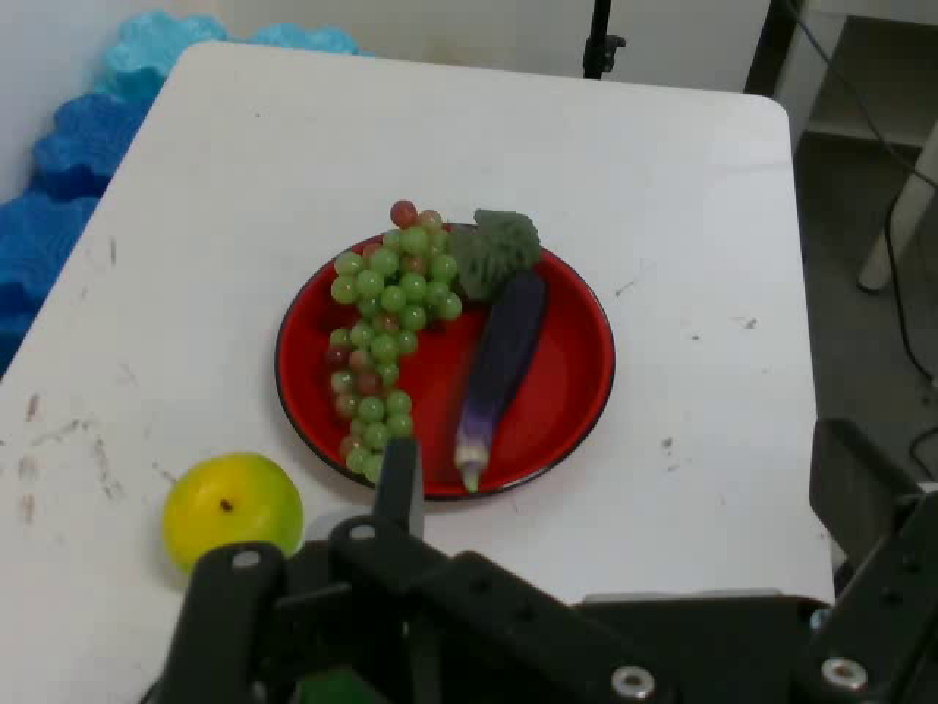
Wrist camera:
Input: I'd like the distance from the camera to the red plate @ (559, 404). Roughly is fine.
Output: 64cm or so.
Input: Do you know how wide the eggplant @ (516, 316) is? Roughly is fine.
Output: Approximately 3cm.
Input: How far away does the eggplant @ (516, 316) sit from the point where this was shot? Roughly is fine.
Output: I'd say 65cm.
